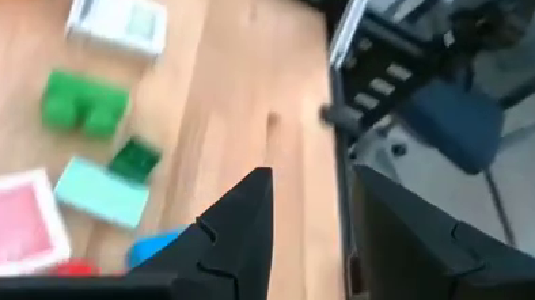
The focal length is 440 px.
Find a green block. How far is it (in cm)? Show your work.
Pixel: (84, 103)
Opposite edges: (76, 127), (91, 79)
Size in pixels = √((91 − 76)² + (127 − 79)²) = 50 px
Actual size ≈ 4.1 cm
Depth = focal length × actual size / size in pixels = 440 × 4.1 / 50 = 36.1 cm
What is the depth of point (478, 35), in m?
0.73
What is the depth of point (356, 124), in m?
0.56
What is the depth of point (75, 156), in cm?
34.6
